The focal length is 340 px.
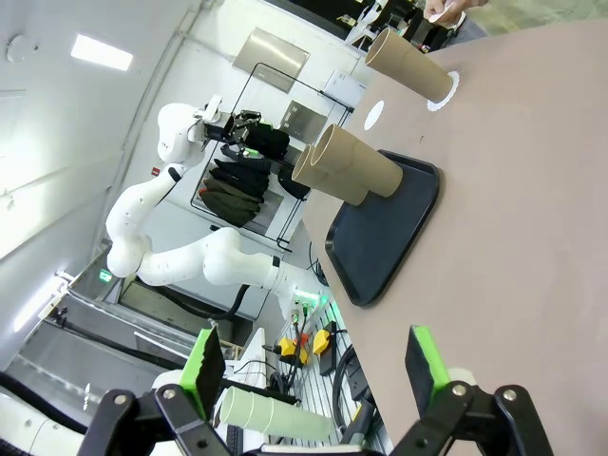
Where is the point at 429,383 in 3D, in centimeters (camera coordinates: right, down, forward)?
(4.2, 4.9, 10.4)

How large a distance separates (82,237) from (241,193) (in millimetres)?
2106

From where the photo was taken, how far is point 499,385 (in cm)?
26.2

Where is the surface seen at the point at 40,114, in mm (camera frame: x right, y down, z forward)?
(-2004, -947, 1928)

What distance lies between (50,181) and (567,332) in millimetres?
3403

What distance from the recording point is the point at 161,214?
431.1cm

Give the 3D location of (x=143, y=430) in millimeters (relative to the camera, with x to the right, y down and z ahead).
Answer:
(-49, 59, 86)

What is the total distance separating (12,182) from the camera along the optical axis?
191.3cm

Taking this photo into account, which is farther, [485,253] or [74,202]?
[74,202]

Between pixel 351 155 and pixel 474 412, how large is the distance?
1.727 feet

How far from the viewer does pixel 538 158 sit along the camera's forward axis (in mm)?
322

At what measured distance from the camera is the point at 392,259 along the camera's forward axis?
536mm

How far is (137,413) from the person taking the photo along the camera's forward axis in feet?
0.280

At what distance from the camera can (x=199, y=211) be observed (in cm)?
437.6

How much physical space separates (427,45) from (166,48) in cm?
292.5

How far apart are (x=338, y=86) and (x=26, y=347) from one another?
14.550ft

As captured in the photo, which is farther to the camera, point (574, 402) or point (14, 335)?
point (14, 335)

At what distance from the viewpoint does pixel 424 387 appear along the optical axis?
0.109 metres

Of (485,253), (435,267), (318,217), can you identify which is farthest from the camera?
(318,217)

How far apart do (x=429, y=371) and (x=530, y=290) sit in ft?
0.799

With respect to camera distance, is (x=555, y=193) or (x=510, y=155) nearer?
(x=555, y=193)

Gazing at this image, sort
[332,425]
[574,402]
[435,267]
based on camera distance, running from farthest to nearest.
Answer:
[332,425] → [435,267] → [574,402]

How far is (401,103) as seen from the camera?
773 mm
